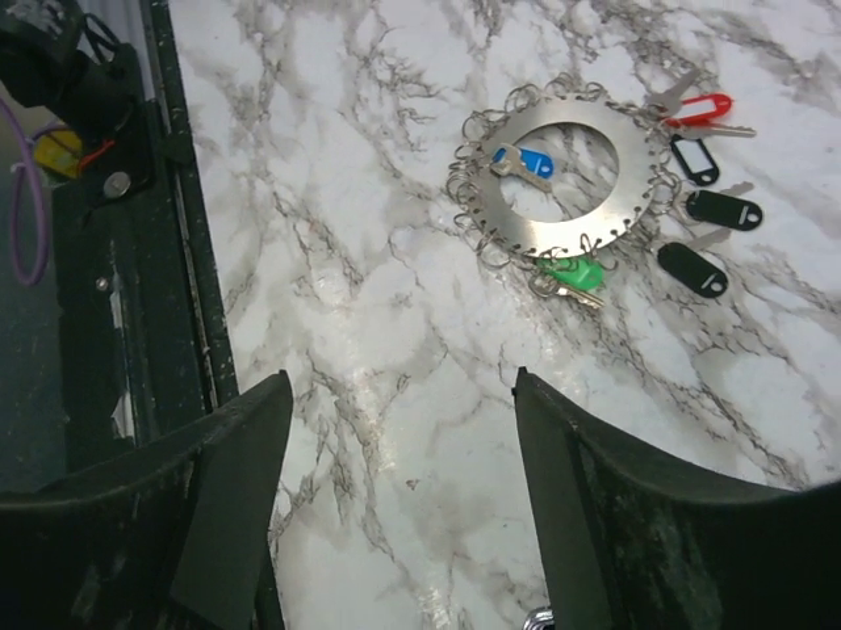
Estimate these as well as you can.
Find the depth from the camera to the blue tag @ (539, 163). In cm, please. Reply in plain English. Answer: The distance from the camera to the blue tag @ (539, 163) is 39.2 centimetres.
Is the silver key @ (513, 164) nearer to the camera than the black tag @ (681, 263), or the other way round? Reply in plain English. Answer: Between the silver key @ (513, 164) and the black tag @ (681, 263), the nearer to the camera turns out to be the black tag.
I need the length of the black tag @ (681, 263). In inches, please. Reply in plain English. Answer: The longest visible dimension of the black tag @ (681, 263) is 1.9 inches.
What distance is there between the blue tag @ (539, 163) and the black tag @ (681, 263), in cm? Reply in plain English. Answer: The distance of the blue tag @ (539, 163) from the black tag @ (681, 263) is about 12.7 centimetres.
